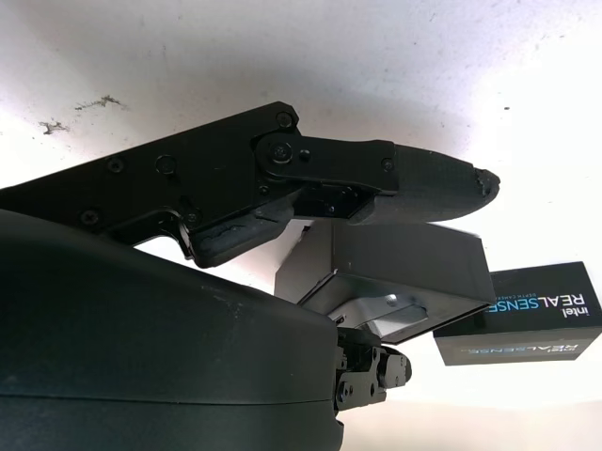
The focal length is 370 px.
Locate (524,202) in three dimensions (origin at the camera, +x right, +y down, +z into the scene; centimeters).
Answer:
(9.6, -1.1, 16.3)

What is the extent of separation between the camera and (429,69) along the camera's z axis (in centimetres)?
11.0

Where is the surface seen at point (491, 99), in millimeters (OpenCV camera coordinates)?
(59, -41, 118)

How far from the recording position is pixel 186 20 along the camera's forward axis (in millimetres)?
100

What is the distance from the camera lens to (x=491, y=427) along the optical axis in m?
1.004

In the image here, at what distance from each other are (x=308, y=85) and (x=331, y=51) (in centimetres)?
1.4

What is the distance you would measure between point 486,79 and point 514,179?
0.183 feet

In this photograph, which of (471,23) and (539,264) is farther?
(539,264)

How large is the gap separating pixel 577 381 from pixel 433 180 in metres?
0.584

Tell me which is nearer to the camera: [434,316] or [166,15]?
[166,15]

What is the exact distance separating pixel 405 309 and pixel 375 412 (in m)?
0.973

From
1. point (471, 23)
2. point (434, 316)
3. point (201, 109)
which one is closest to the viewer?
point (471, 23)

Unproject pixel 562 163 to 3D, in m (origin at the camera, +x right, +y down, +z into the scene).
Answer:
(0.097, -0.024, 0.141)

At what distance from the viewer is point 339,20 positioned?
0.098 metres

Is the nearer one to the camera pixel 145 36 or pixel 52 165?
pixel 145 36

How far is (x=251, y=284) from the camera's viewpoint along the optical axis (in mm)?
256

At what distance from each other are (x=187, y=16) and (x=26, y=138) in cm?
9.1

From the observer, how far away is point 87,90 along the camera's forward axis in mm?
122

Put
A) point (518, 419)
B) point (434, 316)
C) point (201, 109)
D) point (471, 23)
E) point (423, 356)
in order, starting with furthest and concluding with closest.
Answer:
1. point (518, 419)
2. point (423, 356)
3. point (434, 316)
4. point (201, 109)
5. point (471, 23)

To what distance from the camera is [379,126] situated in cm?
13.0

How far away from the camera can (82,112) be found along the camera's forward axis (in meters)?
0.130

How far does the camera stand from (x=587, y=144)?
0.434 ft

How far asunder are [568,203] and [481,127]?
7.0cm
